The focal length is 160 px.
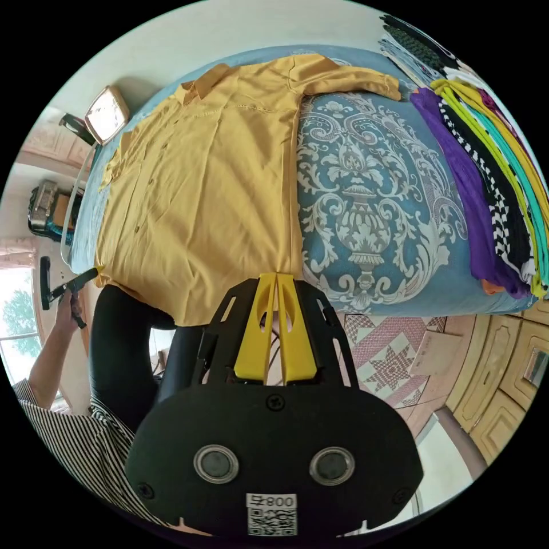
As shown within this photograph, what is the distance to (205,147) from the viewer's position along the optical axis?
0.24 m

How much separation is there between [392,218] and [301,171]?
14.7 centimetres

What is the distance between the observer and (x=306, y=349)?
69 mm

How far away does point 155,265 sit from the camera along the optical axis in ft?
0.84

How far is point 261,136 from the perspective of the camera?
0.698 feet

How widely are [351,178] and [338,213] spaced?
64mm

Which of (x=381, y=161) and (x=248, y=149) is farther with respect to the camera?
(x=248, y=149)

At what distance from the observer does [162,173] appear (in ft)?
0.87

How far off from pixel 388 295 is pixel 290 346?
0.19m

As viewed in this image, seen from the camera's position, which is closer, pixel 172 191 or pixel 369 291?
pixel 369 291

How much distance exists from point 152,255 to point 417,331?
116.1cm

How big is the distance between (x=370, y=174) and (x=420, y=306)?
0.695ft

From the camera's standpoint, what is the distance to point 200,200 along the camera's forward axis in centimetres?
23.7

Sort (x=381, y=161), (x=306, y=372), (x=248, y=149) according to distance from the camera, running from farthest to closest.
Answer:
(x=248, y=149)
(x=381, y=161)
(x=306, y=372)

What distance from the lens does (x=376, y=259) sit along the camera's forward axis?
0.18 meters

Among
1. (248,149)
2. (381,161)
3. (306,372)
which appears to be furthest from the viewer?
(248,149)

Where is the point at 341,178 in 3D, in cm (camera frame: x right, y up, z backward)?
(9.2, 14.6, -19.3)

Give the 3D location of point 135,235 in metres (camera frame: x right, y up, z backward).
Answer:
(-0.327, 0.102, -0.276)

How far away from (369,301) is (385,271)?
47 millimetres

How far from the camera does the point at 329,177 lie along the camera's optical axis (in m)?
0.20

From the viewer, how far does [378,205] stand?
0.18m

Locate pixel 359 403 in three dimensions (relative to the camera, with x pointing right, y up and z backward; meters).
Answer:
(0.030, -0.044, -0.043)

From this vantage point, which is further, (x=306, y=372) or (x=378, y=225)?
(x=378, y=225)
